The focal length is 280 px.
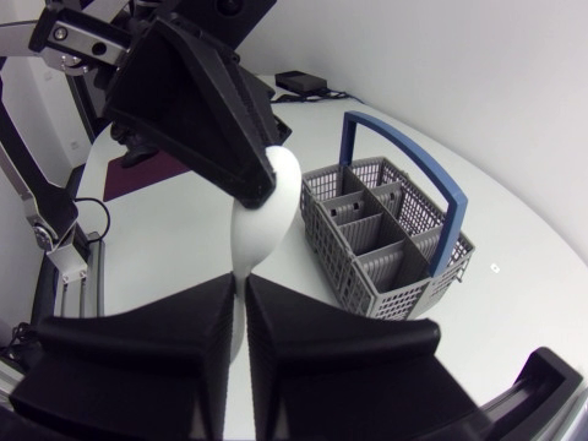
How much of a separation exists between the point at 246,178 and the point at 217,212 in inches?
17.99

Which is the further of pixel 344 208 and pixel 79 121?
pixel 79 121

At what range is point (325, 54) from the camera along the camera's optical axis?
0.993 meters

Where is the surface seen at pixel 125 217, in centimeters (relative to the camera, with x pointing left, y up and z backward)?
(36.2, 0.3, -52.5)

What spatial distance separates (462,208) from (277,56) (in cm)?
145.1

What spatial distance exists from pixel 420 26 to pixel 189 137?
79.0 cm

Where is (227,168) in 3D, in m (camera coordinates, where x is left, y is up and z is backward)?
(0.022, 0.018, -0.091)

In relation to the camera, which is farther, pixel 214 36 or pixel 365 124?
pixel 365 124

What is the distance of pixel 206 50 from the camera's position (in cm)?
9.3

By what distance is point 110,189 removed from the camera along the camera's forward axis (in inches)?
24.02

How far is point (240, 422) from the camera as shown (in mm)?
255

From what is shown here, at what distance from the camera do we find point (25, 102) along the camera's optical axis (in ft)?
4.347

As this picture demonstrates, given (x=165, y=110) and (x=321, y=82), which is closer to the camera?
(x=165, y=110)

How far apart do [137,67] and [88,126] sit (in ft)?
9.195

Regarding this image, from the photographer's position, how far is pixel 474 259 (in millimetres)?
411

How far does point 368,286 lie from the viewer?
10.17 inches

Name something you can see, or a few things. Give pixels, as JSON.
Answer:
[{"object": "rounded bowl", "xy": [271, 201]}]

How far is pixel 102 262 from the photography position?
0.417 meters
